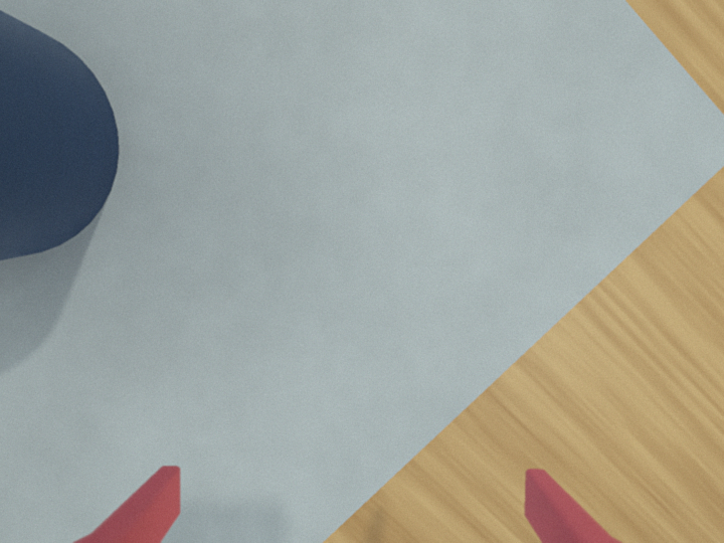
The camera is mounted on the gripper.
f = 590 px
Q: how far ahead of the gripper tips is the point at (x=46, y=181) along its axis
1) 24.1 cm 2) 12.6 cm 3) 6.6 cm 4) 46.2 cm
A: 3)
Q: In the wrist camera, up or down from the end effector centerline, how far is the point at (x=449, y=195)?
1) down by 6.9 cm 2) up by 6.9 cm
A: 2)
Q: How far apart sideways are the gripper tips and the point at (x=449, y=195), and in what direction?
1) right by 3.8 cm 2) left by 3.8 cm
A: 1)
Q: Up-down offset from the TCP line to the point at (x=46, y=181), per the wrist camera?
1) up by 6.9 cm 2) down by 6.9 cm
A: 1)
